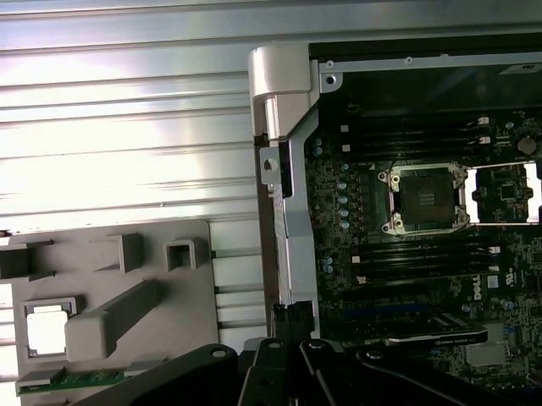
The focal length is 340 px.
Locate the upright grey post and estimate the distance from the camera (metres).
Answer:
[111, 317], 0.242 metres

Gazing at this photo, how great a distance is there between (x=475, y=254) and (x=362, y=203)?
13.5cm

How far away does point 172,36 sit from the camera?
1.217ft

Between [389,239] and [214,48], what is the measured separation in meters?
0.285

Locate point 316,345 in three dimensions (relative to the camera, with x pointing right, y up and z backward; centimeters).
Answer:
(1.7, -4.9, -12.0)

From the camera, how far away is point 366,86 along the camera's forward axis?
0.802 ft

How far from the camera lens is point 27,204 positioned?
36.9cm

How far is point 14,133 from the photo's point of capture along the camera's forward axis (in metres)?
0.369

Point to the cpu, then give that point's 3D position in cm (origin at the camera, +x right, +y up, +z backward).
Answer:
(47,331), at (-23.2, -12.7, -34.6)

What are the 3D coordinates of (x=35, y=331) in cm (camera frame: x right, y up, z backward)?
(-24.3, -12.8, -34.6)

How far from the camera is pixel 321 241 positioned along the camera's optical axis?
355mm

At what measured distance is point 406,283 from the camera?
0.356m

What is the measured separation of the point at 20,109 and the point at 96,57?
10.2 centimetres

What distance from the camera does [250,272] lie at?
1.220ft

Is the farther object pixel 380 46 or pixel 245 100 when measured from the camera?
pixel 245 100

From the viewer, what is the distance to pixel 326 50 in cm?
20.6

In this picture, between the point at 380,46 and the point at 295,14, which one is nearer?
the point at 380,46

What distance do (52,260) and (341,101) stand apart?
343mm

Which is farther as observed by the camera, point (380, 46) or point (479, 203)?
point (479, 203)
